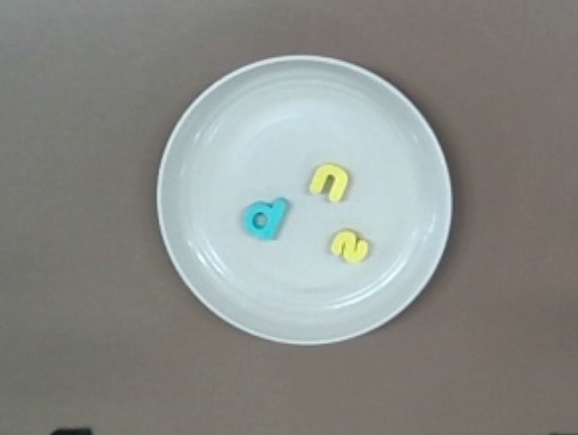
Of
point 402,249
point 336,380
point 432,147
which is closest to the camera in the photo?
point 432,147

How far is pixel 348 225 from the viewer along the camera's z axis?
0.539 metres

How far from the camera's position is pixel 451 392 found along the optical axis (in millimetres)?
558

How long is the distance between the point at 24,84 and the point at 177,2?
0.125m

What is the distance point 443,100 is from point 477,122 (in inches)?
1.09

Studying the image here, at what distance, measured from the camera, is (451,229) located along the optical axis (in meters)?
0.532

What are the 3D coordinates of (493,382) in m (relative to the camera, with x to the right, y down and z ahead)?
(0.148, 0.119, 0.551)

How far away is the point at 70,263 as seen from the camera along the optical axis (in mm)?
584

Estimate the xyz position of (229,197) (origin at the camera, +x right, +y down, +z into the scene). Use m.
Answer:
(-0.040, -0.014, 0.547)

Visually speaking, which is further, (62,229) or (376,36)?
(62,229)

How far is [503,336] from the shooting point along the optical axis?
1.779 ft

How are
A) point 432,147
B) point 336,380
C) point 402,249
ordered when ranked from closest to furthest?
point 432,147 < point 402,249 < point 336,380

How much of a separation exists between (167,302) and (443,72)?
0.850 feet

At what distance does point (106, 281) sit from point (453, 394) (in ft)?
0.874

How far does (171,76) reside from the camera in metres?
0.541

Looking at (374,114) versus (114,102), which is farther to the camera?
(114,102)

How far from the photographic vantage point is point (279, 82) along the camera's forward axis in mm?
517

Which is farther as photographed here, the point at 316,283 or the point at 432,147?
the point at 316,283

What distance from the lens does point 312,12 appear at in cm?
51.6

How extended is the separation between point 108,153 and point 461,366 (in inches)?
11.62

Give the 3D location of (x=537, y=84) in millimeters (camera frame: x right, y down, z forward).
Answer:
(168, -90, 501)

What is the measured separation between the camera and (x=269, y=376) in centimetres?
57.8

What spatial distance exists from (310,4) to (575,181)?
0.714 feet
